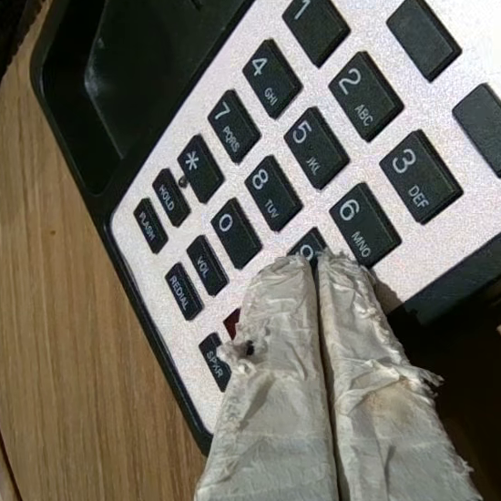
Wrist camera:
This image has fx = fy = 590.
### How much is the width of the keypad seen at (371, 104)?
Approximately 1.0 cm.

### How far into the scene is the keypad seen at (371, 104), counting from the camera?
It's 11.9 cm away.

